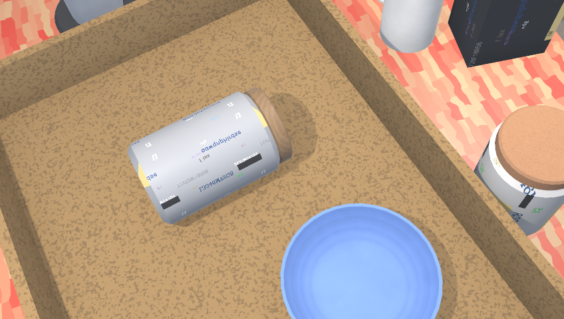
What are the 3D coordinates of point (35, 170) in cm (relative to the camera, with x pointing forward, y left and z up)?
(64.2, 26.8, -1.2)

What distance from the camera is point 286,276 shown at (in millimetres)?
543

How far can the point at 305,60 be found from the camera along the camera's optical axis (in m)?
0.693

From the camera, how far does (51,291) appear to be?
56.6cm

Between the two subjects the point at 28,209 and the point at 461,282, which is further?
the point at 28,209

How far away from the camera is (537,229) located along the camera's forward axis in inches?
22.28

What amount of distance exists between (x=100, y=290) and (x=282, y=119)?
0.261 meters

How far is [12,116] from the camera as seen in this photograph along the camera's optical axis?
0.678 m

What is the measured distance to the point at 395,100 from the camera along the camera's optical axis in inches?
23.11

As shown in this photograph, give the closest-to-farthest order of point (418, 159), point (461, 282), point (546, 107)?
point (546, 107)
point (461, 282)
point (418, 159)

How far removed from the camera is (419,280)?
547 millimetres

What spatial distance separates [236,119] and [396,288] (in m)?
0.219

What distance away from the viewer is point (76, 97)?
68.6 centimetres

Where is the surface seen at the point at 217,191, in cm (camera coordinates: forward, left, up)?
(56.1, 6.2, -3.1)

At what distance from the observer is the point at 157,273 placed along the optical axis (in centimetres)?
57.9

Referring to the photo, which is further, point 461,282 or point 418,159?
point 418,159

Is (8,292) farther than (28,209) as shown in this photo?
No

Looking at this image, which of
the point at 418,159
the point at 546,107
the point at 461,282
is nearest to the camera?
the point at 546,107

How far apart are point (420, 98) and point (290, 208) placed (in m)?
0.197

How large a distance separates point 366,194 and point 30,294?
32.8cm

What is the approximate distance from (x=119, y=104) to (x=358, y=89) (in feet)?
0.897

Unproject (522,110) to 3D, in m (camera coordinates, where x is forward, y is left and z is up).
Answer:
(0.509, -0.208, 0.042)

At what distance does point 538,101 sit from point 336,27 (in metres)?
0.239
